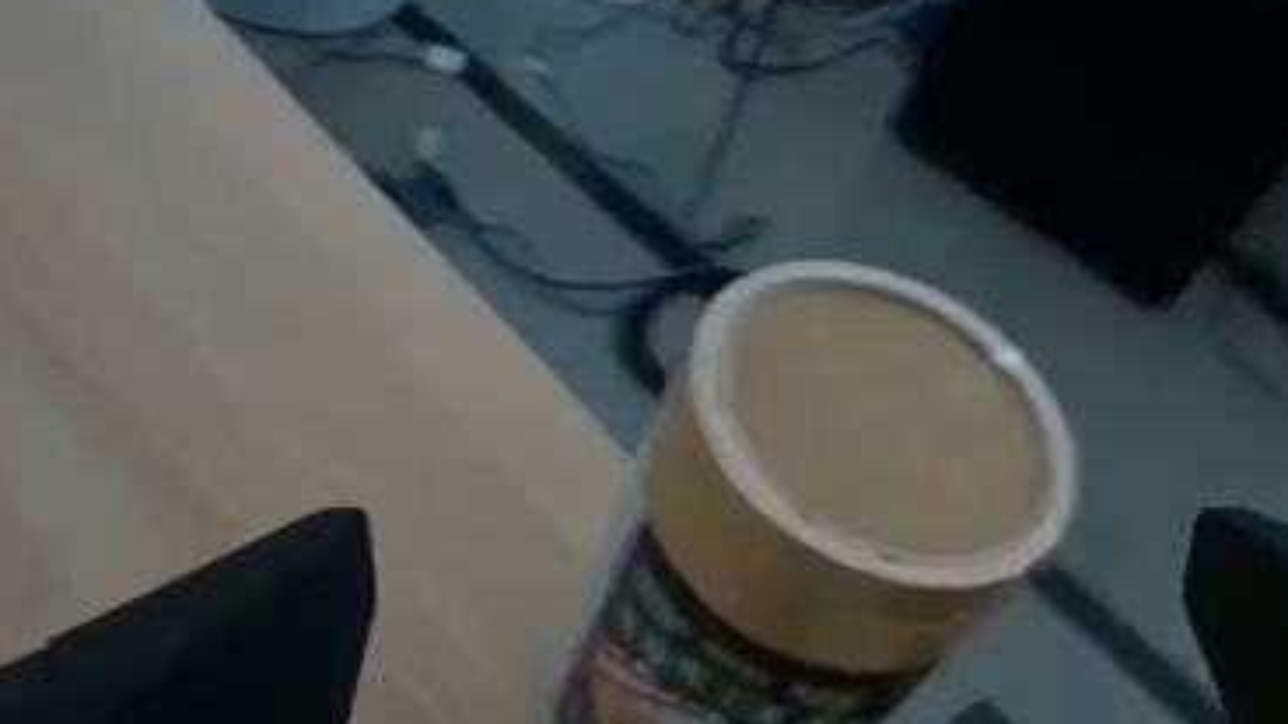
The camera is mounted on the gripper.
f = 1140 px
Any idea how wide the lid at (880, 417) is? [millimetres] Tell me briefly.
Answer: To fit around the lid at (880, 417), the fingers should spread 57 mm.
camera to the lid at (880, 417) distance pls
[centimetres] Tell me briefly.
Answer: The range from the camera to the lid at (880, 417) is 16.1 cm.
